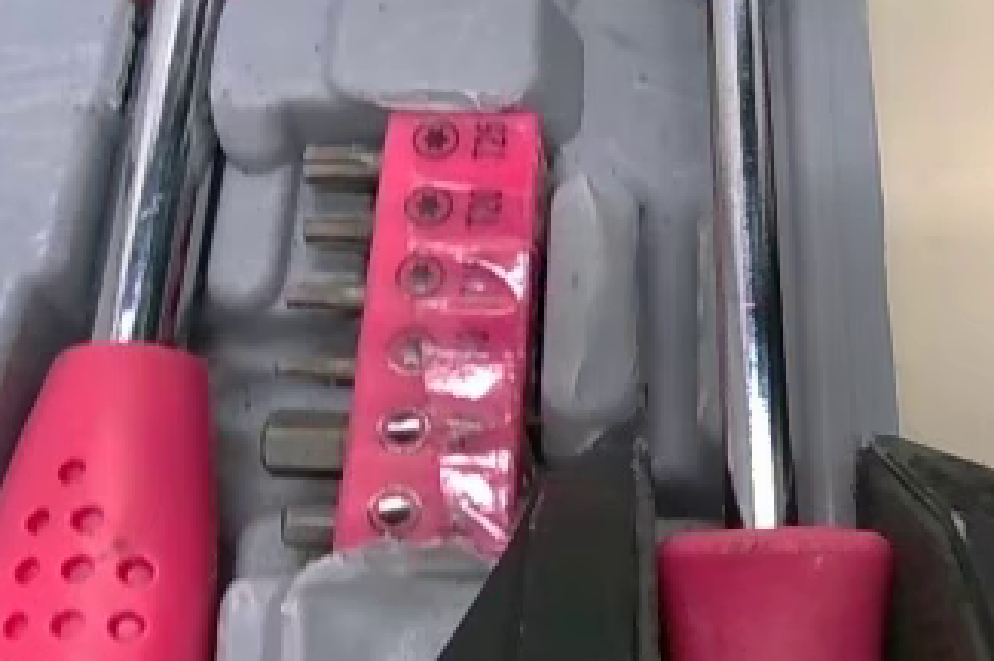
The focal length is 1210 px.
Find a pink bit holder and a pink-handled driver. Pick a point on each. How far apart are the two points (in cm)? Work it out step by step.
Pink bit holder: at (438, 362), depth ≈ 11.2 cm
Pink-handled driver: at (741, 175), depth ≈ 11.1 cm
Offset across the image ≈ 3.3 cm
Depth offset = 11.2 - 11.1 = 0.1 cm
Straight-line distance = sqrt(offset across the image^2 + depth offset^2) = sqrt(3.3^2 + 0.1^2) = 3.3 cm
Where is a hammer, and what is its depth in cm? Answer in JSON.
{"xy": [133, 237], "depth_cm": 11.8}
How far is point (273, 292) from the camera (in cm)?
12.1
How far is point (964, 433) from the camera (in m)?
0.13
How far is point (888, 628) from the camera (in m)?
0.08
